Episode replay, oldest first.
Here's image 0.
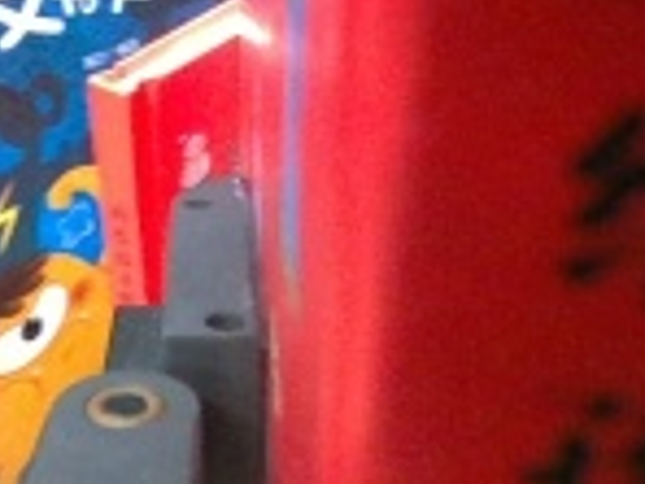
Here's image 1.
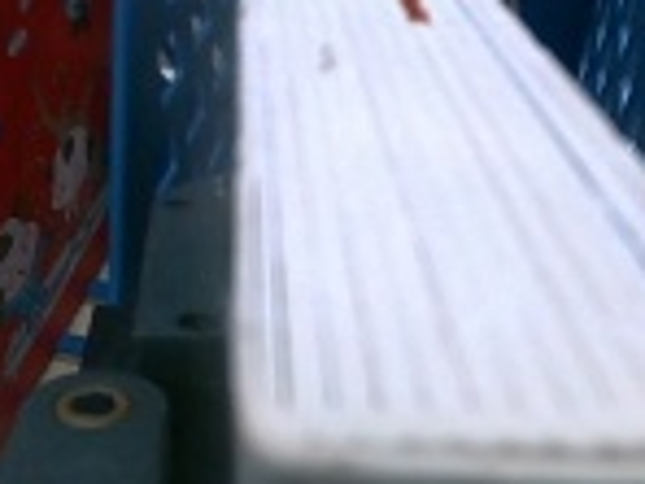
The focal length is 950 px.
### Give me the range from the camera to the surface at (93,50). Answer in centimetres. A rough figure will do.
around 28 cm

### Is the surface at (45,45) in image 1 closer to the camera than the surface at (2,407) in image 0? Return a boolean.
true

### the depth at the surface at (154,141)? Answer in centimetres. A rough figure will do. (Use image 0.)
around 19 cm

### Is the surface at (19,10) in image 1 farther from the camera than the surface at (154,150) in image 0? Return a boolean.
true

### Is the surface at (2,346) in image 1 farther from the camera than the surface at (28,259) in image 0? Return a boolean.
false

